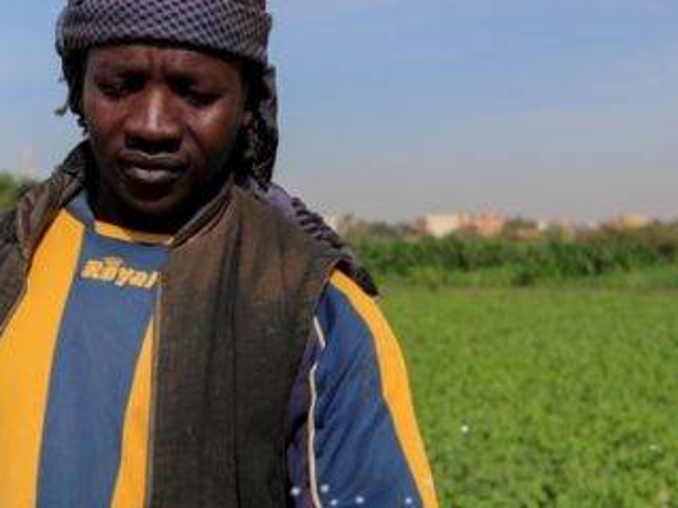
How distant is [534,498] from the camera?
8.51 m

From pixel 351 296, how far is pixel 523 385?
42.6 feet

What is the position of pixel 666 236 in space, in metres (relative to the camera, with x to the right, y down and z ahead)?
(13.62, -0.68, 53.43)

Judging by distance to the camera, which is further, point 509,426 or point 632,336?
point 632,336

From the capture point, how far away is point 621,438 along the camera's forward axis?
427 inches

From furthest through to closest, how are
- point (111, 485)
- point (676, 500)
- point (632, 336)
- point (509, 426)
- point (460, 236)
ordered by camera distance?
point (460, 236)
point (632, 336)
point (509, 426)
point (676, 500)
point (111, 485)

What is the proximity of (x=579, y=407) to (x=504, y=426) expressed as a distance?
1.71 m

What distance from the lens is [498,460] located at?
32.5 ft

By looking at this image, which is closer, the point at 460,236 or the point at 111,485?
the point at 111,485

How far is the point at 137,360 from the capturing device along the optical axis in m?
1.64

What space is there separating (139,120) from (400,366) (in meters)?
0.50

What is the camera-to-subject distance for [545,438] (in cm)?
1077

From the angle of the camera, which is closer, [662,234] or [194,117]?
[194,117]

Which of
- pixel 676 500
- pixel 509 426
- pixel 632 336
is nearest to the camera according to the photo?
pixel 676 500

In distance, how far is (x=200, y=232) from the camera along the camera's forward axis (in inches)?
67.7

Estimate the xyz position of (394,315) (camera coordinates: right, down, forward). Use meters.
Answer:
(1.17, 1.36, 26.53)

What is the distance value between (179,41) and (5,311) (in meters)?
0.47

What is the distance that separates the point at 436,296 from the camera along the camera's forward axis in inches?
1335

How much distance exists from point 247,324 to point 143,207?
0.24 metres

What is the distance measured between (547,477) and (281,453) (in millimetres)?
7799

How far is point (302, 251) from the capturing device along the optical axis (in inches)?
66.5

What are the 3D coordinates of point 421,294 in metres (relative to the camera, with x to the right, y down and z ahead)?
(2.35, 1.19, 35.51)

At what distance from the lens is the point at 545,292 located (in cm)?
3770
